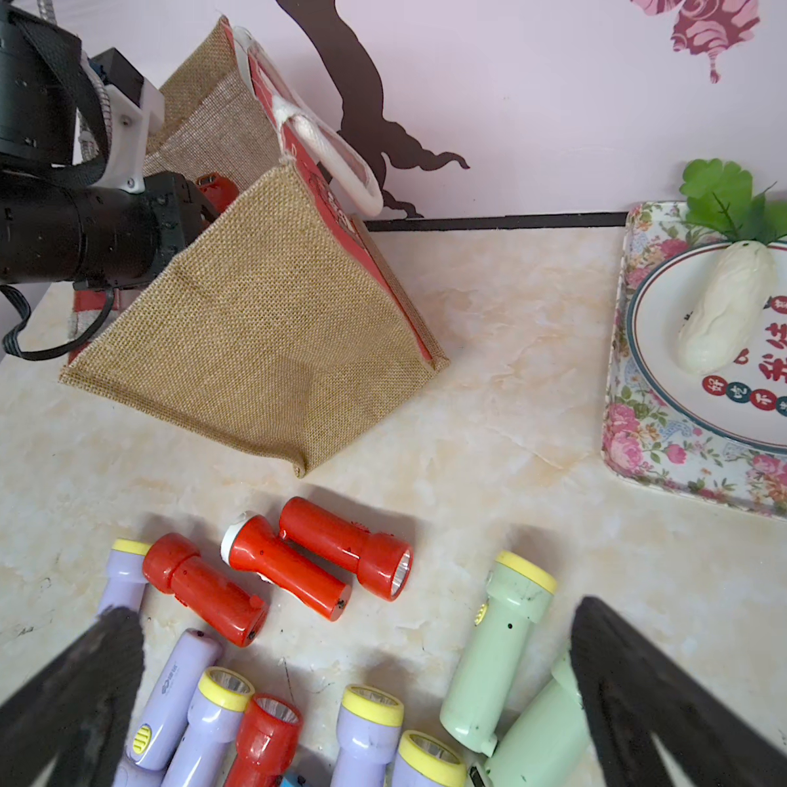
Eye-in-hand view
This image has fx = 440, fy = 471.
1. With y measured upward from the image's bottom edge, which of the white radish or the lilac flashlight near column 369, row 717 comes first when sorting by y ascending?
the lilac flashlight
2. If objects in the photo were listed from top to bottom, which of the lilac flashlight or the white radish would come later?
the lilac flashlight
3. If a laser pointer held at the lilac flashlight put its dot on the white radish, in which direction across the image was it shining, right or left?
right
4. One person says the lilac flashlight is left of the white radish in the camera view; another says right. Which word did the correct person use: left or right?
left
